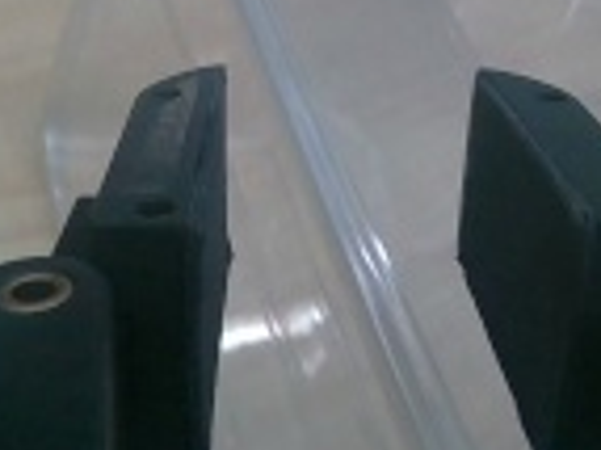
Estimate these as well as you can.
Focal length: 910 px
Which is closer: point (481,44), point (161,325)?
Point (161,325)
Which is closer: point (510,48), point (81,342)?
Point (81,342)
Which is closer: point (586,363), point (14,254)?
Point (586,363)
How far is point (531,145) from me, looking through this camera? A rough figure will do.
9 centimeters
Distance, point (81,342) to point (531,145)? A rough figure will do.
5 centimeters
